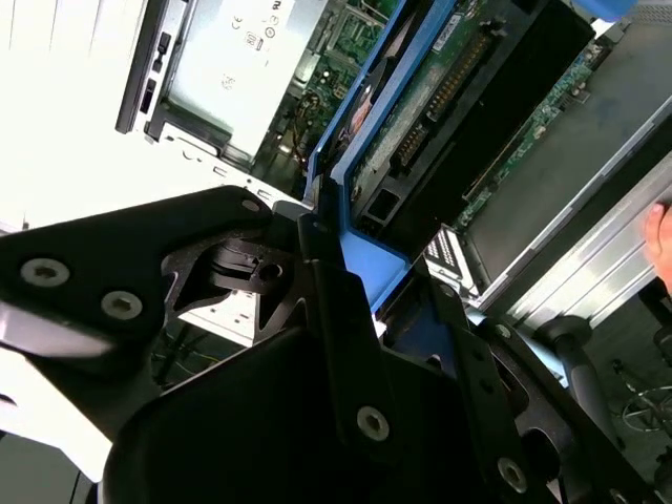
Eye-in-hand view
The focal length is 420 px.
**Question:** Distance of the spot at pixel 100,326 from the lens, in centimeters?
**Answer:** 6.3 centimetres.

**Question:** Estimate the camera's range to the spot at pixel 558,481. [centimeters]
**Answer:** 9.2 centimetres.

**Question:** Of the spot at pixel 212,290 and the spot at pixel 87,264, which one is farther from the camera?
**Answer:** The spot at pixel 212,290.

**Question:** Depth reading at the spot at pixel 667,177, in centimeters?
**Answer:** 47.9 centimetres.

**Question:** Which is the closer of the two, the spot at pixel 335,162 or the spot at pixel 429,369?
**Answer:** The spot at pixel 429,369.

**Question:** How long would a straight line from the spot at pixel 87,264 to the spot at pixel 667,177 be, in centimeters?
**Answer:** 59.9 centimetres.

**Question:** how far away is the spot at pixel 558,481 from the spot at pixel 100,326
[centimeters]
**Answer:** 9.9 centimetres.

